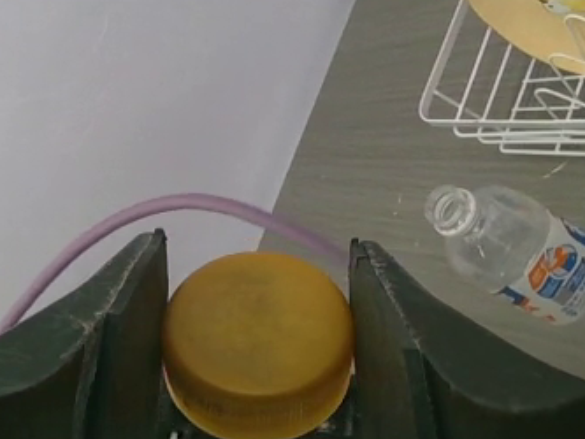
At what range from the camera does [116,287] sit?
4.34 inches

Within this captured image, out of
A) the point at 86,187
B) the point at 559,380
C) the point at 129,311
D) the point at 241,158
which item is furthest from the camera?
the point at 241,158

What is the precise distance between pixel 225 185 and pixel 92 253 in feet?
0.69

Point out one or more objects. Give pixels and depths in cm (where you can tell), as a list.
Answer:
- clear water bottle (545, 269)
- orange cap (259, 345): 13.0 cm

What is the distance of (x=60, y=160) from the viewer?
2.810ft

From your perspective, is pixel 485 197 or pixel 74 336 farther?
pixel 485 197

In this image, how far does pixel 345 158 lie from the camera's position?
860 mm

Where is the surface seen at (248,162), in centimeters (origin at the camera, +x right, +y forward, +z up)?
(-6.5, 100.3, 8.4)

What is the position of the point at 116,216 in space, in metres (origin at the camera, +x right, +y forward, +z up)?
(-0.230, 0.898, 0.004)

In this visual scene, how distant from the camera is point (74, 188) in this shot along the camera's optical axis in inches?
34.26

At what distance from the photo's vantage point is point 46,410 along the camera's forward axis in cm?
6.9

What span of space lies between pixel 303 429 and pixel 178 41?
2.810 ft

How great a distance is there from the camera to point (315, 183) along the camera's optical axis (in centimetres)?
89.3

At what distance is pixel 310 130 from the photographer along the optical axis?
94.9 cm

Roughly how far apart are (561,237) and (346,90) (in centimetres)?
52.6

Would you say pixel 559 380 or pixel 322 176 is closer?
pixel 559 380

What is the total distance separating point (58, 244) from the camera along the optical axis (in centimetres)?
86.8

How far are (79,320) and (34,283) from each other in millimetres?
813
